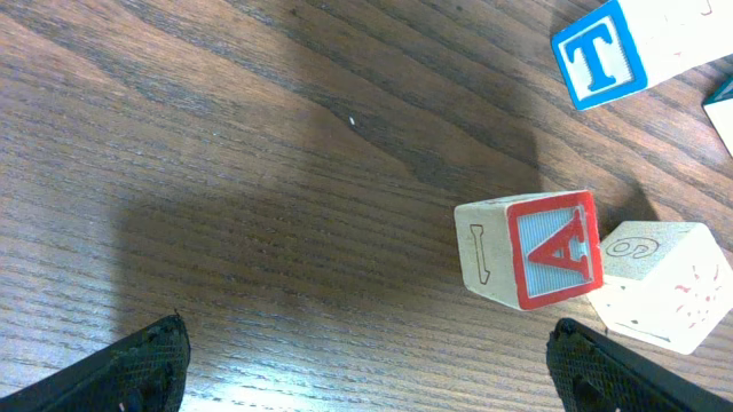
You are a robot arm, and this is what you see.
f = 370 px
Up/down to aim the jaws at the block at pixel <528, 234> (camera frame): up
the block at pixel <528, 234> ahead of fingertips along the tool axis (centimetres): 1.6
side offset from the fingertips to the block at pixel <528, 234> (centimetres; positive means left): -4.4
